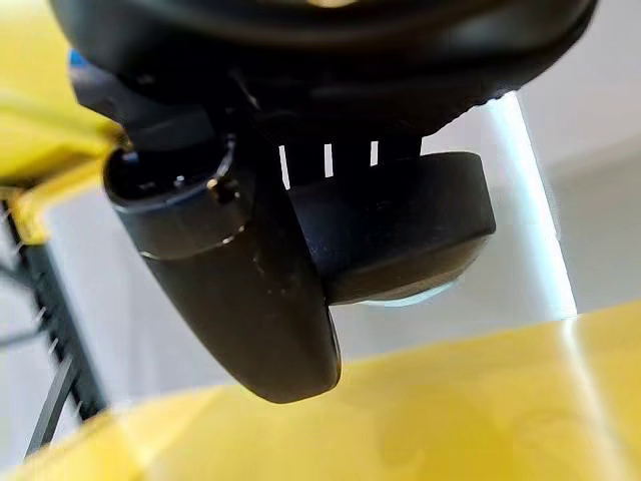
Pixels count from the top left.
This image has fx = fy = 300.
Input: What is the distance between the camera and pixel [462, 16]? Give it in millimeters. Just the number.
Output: 44
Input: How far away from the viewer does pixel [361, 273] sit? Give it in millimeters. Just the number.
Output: 79
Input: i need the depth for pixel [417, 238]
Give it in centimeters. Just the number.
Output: 8.3
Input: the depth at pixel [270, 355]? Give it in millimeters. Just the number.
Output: 65
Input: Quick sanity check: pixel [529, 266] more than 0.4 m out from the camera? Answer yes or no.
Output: No
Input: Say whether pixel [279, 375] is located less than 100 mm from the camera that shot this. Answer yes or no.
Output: Yes
